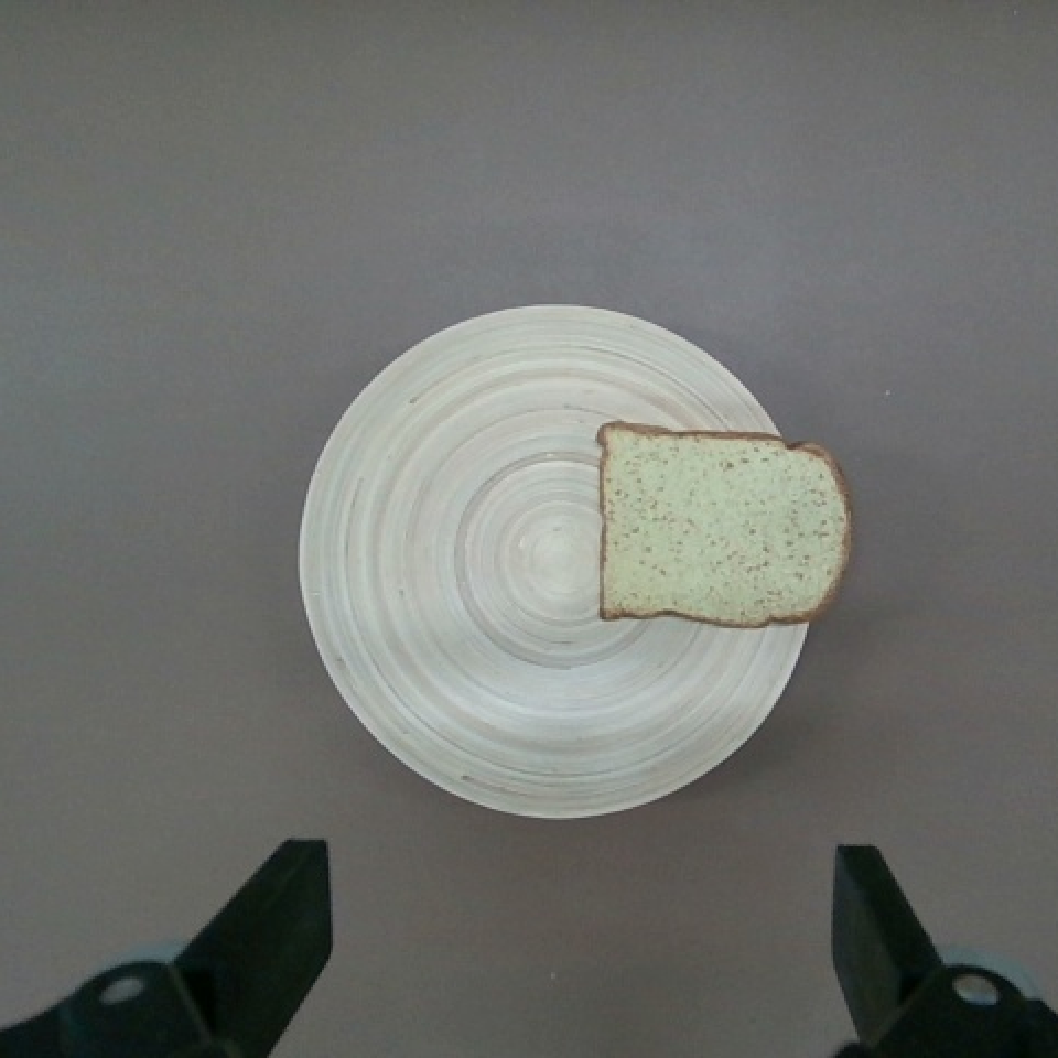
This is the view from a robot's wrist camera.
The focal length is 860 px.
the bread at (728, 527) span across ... 13.9 centimetres
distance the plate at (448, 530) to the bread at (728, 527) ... 16.9 centimetres
